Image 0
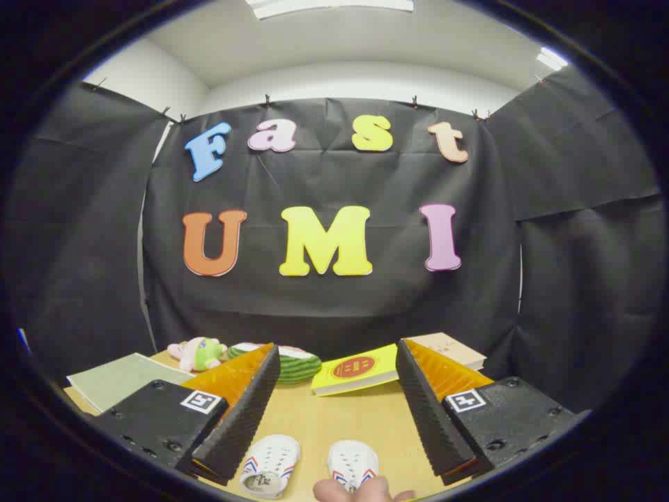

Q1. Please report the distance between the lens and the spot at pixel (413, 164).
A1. 827 mm

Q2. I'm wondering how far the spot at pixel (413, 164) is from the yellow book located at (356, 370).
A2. 882 mm

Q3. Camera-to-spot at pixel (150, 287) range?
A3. 804 mm

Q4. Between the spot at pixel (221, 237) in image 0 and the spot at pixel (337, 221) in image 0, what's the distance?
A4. 478 mm

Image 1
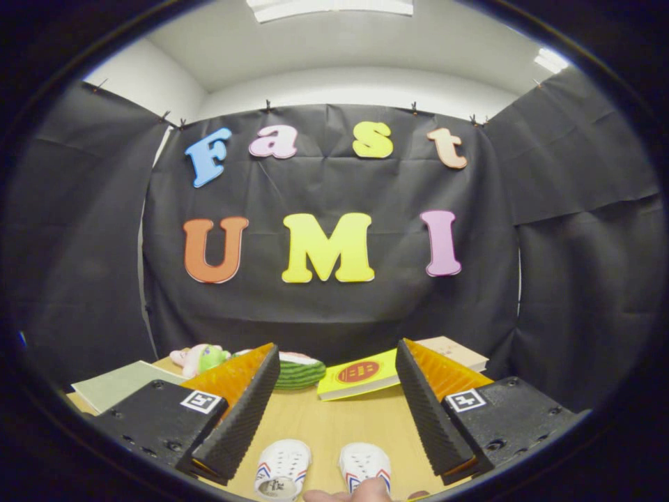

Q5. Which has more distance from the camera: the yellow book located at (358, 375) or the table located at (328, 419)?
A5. The yellow book

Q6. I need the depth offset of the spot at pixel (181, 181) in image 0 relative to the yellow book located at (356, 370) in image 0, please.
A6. 316 mm

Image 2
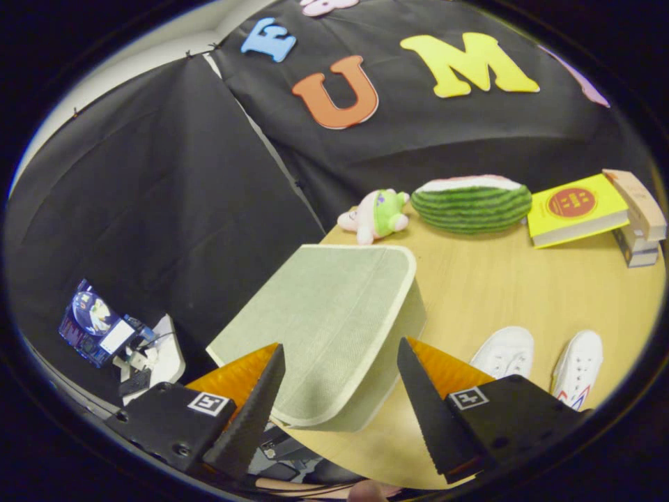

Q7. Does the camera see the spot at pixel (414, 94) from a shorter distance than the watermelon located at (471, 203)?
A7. No

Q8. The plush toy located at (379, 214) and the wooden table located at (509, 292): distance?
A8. 400 mm

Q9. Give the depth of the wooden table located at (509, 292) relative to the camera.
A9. 308 mm

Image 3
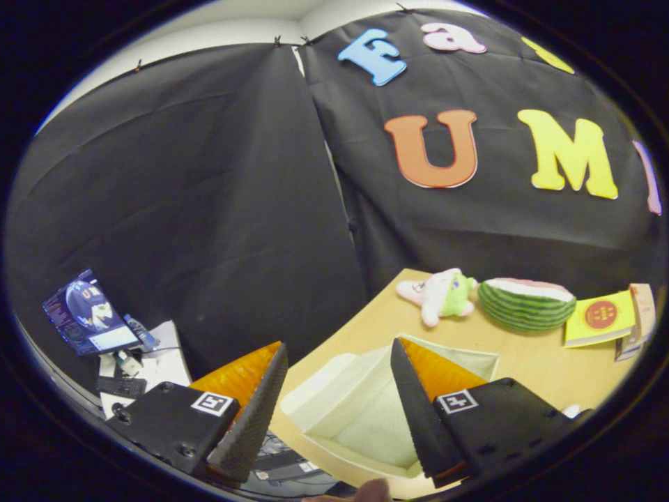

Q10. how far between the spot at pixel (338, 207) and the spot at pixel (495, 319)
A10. 756 mm

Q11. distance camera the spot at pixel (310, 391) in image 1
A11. 568 mm

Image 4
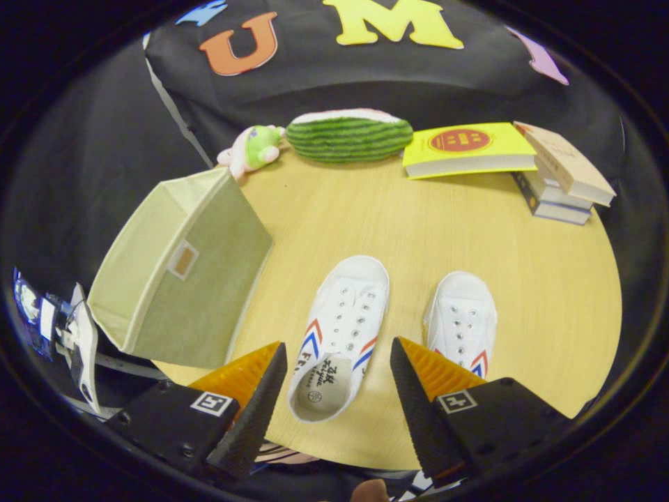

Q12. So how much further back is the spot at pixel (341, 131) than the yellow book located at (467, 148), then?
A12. 60 mm

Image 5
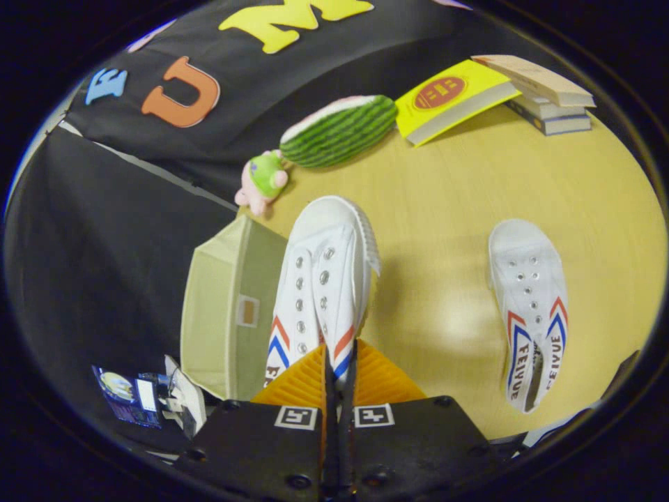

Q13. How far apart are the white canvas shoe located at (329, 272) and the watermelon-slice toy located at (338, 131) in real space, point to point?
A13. 379 mm

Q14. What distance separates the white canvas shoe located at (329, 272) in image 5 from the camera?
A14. 138 mm

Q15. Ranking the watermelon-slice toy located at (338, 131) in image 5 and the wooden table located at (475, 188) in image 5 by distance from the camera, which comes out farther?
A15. The watermelon-slice toy

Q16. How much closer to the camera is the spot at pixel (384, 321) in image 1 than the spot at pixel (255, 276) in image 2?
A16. 224 mm

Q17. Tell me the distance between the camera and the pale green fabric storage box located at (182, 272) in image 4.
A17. 209 mm

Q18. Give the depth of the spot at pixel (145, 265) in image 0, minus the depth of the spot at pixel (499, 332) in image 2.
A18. 542 mm

